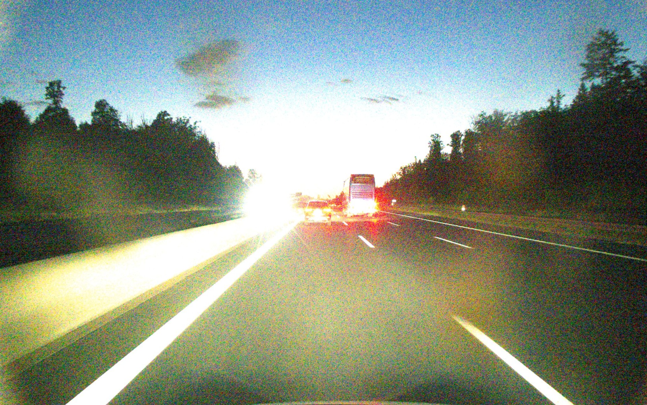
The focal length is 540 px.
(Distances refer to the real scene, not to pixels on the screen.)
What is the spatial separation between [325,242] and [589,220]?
45.2 feet

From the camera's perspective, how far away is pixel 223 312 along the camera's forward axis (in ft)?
24.4

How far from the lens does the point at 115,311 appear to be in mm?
7432

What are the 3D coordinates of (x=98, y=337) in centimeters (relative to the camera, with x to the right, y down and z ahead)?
(-254, 146, 601)

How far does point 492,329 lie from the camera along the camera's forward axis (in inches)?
258

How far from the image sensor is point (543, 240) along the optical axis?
22.6 m

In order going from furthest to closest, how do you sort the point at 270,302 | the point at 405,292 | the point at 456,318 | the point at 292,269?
the point at 292,269 → the point at 405,292 → the point at 270,302 → the point at 456,318

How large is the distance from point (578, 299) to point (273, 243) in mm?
12341

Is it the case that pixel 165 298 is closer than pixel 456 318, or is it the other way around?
pixel 456 318

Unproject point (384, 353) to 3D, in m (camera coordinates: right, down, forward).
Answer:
(0.57, 1.50, 5.54)

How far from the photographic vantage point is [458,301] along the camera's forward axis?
835cm

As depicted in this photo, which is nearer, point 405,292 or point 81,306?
point 81,306

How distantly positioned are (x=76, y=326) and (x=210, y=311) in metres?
1.84

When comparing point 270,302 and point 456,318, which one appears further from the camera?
point 270,302

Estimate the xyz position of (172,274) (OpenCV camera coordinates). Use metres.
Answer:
(-3.07, 1.41, 10.68)

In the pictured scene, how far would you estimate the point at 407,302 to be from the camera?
8.28 m

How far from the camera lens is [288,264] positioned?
43.4ft

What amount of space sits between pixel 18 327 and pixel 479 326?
5.16 meters

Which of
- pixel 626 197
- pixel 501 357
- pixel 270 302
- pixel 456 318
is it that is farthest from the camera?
pixel 626 197

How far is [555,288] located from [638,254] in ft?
26.8

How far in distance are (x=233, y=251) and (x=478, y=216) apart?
3250 centimetres

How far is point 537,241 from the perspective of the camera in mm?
21548

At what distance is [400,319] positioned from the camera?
7.10 meters
